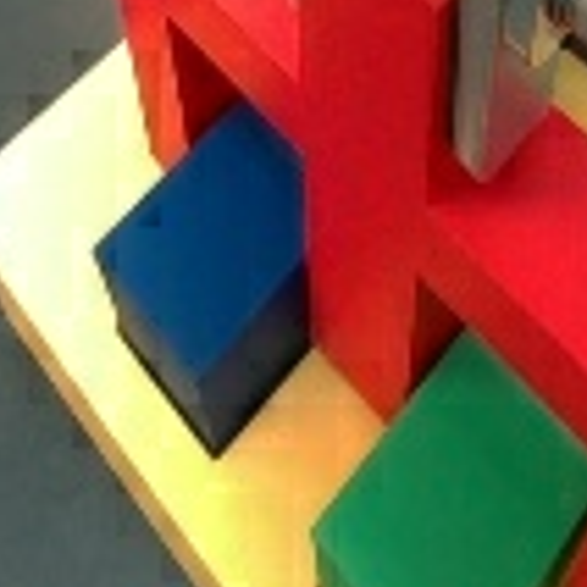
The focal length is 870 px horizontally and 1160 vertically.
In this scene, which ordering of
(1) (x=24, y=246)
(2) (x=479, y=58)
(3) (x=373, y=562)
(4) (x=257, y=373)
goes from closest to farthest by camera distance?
(2) (x=479, y=58) < (3) (x=373, y=562) < (4) (x=257, y=373) < (1) (x=24, y=246)

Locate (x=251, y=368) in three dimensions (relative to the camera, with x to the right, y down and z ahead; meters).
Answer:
(-0.009, 0.013, 0.199)

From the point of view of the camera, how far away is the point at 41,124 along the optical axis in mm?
253

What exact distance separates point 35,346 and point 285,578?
0.326ft

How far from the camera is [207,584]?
8.57 inches

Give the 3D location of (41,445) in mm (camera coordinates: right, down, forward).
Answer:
(-76, 35, 274)

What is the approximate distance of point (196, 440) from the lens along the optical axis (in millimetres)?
210

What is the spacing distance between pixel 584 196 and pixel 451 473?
2.06 inches

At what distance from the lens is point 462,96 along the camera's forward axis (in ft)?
0.412

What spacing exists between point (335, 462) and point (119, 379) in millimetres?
56

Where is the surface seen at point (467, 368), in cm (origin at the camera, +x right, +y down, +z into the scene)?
(3.7, 1.2, 18.0)

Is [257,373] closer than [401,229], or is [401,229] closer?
[401,229]

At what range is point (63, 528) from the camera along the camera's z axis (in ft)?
0.861

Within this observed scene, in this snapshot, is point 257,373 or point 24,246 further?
point 24,246

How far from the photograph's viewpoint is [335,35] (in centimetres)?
13.8

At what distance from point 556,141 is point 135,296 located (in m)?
0.096

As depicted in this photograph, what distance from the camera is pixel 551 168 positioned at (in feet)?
0.468

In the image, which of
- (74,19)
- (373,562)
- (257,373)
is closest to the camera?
(373,562)

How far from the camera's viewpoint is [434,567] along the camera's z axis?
0.164 meters

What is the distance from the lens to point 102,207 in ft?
0.785

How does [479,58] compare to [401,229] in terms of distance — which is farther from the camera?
[401,229]

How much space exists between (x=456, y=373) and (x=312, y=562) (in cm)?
4.6

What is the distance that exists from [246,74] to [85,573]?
136 millimetres
